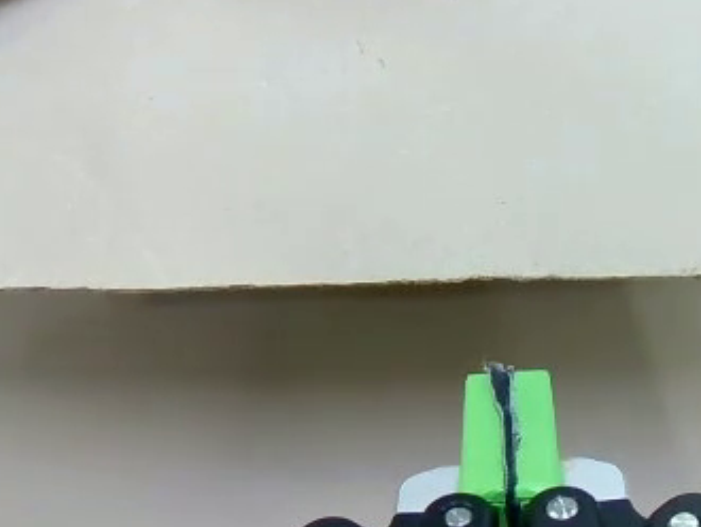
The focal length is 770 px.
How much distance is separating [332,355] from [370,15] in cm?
12.8

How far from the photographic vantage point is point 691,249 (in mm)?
218

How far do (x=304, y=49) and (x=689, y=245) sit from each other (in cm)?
14.2

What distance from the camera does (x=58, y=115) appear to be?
0.254 m

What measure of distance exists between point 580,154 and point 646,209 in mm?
27

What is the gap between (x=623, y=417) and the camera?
0.897ft

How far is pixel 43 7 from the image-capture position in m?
0.272

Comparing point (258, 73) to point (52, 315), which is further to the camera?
point (52, 315)

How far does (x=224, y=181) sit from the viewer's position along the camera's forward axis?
0.789 feet

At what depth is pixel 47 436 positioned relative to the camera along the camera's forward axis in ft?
0.927

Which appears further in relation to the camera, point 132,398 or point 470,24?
point 132,398

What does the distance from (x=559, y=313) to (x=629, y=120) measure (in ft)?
0.303

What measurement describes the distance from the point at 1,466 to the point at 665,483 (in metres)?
0.252

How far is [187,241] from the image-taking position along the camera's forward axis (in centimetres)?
23.5

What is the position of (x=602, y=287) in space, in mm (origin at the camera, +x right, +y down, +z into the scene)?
(102, 11, 303)

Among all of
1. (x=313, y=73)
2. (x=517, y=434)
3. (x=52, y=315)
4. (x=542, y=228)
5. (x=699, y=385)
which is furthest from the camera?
(x=52, y=315)

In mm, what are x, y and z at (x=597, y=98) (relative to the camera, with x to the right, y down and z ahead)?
(81, -54, 239)

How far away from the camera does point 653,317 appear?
0.294 meters

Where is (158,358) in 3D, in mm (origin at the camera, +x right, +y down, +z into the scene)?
(-77, 38, 298)

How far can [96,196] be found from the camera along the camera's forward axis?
24.3cm

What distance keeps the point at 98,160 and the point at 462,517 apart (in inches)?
7.31

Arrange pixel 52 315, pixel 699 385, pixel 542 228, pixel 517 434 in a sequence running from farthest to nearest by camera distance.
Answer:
pixel 52 315, pixel 699 385, pixel 542 228, pixel 517 434

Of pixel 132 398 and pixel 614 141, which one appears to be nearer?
pixel 614 141
